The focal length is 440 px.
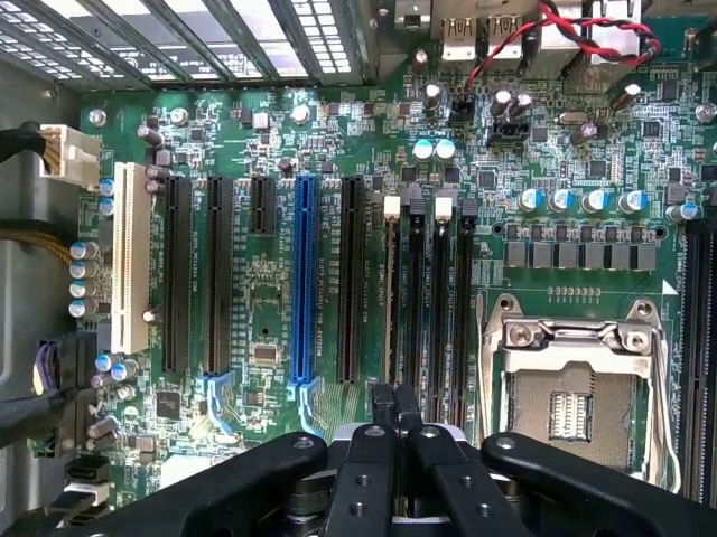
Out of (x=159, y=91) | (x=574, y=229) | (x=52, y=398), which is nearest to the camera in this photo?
(x=52, y=398)

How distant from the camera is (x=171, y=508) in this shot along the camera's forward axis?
0.077m

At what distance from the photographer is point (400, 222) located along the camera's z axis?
0.188 meters

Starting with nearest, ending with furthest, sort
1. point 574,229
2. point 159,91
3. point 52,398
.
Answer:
point 52,398
point 574,229
point 159,91

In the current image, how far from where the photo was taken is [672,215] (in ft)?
0.593

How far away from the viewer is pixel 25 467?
0.200 m

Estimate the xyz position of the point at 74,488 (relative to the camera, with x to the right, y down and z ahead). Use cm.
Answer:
(-13.4, 10.2, 20.7)

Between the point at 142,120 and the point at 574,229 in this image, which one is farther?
the point at 142,120

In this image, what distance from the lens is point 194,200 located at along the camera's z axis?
0.205 m

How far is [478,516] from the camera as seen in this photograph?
0.240 ft

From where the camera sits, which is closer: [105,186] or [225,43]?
[225,43]

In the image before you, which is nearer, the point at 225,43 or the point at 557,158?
the point at 225,43

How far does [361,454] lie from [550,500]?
42mm

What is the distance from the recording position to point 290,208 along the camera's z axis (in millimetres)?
201

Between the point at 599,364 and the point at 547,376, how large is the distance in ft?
0.069

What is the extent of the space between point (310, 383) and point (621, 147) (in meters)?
0.167

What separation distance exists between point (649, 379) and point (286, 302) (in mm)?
157

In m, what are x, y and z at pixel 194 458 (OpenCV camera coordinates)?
(-0.077, 0.087, 0.207)

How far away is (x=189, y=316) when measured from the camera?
0.205 meters

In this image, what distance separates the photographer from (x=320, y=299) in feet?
0.657

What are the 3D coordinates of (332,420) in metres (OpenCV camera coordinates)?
(-0.012, 0.067, 0.200)

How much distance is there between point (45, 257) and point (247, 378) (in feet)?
0.353

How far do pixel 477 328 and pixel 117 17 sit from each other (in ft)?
0.585
